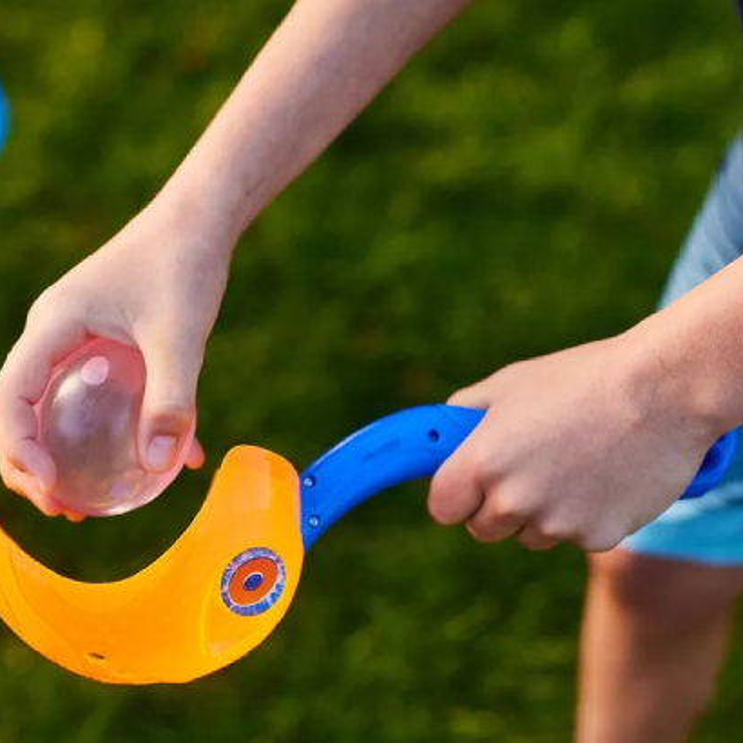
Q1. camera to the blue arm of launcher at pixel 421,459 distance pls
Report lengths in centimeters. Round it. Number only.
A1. 78

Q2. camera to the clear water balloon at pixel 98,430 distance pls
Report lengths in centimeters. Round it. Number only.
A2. 77

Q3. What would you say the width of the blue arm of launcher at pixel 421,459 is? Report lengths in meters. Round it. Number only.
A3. 0.03

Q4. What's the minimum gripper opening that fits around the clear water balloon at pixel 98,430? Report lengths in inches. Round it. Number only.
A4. 3

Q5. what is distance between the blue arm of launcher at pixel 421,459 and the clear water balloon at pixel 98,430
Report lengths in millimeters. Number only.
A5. 130

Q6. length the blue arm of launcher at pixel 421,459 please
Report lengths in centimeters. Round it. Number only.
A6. 18

